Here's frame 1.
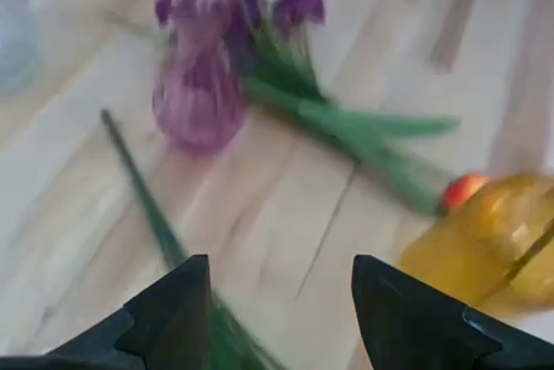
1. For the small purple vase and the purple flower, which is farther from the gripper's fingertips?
the purple flower
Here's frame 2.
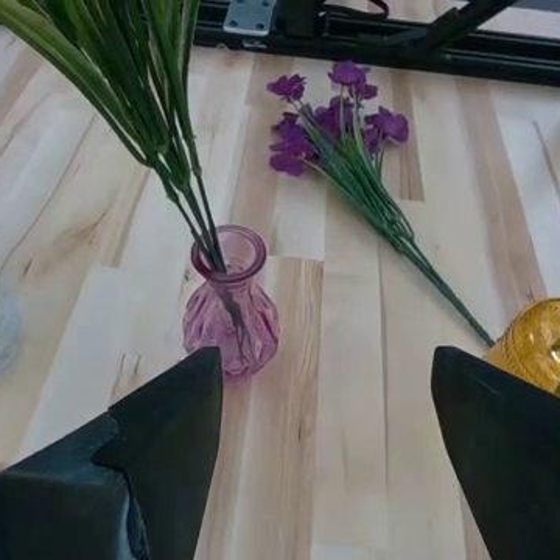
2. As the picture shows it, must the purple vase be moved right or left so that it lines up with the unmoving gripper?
right
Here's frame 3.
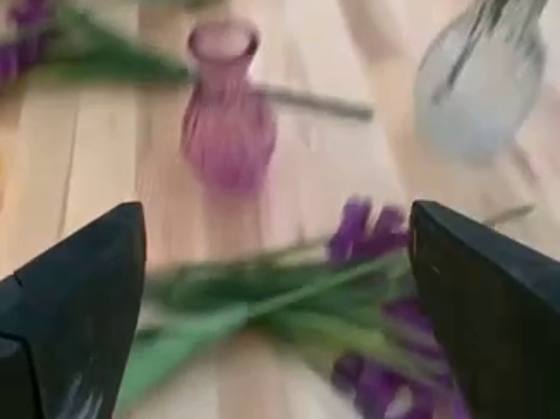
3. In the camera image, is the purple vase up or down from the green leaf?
up
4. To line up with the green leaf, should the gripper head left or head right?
left
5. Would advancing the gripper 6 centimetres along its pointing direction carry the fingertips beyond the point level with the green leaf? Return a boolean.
false
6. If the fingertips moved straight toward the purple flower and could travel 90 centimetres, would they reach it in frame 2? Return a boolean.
true
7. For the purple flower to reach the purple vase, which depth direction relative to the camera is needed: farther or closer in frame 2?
closer
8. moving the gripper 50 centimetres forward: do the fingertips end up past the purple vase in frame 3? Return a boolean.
true
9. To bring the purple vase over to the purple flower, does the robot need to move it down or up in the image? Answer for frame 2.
up
